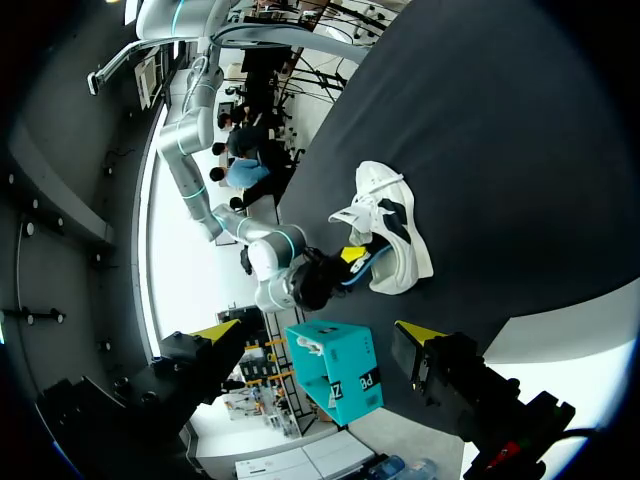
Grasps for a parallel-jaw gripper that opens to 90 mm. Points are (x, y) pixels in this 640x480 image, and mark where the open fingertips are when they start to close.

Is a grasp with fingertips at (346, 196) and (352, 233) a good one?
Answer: Yes

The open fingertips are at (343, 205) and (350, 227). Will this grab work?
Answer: Yes

